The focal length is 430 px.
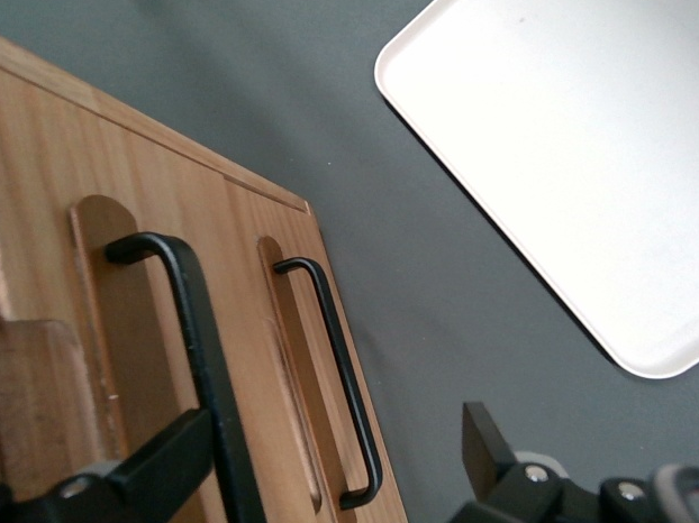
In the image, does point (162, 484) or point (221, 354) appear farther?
point (221, 354)

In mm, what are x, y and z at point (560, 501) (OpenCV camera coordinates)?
(44, 50, 89)

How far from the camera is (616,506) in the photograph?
0.277 feet

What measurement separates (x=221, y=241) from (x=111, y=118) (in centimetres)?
8.4

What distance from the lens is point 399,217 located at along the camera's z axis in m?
0.41

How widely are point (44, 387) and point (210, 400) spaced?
48mm

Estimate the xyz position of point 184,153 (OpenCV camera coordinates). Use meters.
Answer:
(-0.091, -0.060, 0.241)

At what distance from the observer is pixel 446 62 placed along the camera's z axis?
0.40 m

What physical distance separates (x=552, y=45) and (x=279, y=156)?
0.28 metres

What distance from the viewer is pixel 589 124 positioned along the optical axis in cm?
36.5

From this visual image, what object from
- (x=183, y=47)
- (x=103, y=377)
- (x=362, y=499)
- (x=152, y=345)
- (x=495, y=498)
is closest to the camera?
(x=495, y=498)

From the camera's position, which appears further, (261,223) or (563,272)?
(563,272)

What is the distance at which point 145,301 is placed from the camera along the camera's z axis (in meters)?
0.17

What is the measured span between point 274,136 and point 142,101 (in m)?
0.18

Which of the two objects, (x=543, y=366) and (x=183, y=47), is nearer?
(x=543, y=366)

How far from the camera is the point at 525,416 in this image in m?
0.37

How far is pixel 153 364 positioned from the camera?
0.538ft

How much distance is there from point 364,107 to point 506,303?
231 millimetres

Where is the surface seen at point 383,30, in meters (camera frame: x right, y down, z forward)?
(0.034, -0.228, 0.424)

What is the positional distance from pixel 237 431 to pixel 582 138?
362 mm

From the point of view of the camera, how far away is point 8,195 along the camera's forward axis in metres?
0.14

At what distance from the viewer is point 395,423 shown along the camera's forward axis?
1.329ft

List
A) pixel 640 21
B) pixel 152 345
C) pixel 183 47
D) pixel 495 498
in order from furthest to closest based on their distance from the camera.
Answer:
pixel 183 47 > pixel 640 21 > pixel 152 345 > pixel 495 498
